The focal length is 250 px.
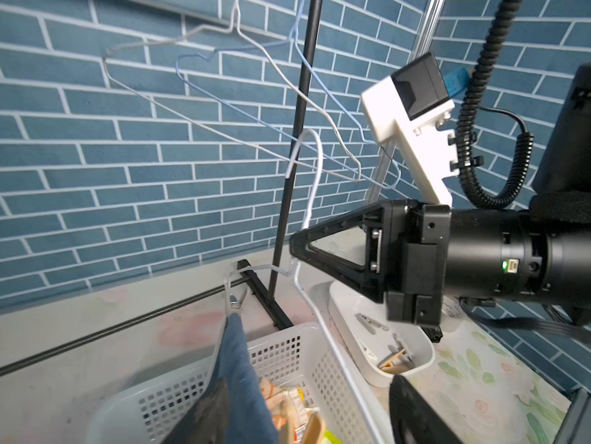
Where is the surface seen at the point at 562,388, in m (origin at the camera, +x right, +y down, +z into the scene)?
(0.659, 0.381, 0.549)

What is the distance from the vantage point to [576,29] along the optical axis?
49.3 centimetres

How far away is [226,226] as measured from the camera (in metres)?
0.70

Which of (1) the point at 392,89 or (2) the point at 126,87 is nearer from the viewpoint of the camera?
(1) the point at 392,89

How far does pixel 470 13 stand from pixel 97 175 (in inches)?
36.47

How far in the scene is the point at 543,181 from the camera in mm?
134

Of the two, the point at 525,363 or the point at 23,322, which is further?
the point at 525,363

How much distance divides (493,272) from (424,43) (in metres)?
0.83

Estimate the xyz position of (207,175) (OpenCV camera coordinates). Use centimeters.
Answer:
(-20.4, -10.0, 60.4)

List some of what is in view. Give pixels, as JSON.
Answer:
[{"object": "tan clothespin", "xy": [315, 426]}, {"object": "white tray", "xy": [384, 378]}]

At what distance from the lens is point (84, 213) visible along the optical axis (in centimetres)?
50.1

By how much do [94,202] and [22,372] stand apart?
11.07 inches

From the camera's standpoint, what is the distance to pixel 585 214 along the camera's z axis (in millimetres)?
114

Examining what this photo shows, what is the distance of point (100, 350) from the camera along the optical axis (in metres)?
0.46

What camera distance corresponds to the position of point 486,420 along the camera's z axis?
443mm

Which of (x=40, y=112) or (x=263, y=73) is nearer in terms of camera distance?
(x=40, y=112)

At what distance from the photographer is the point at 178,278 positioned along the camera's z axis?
612mm

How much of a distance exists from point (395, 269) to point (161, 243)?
2.005 feet
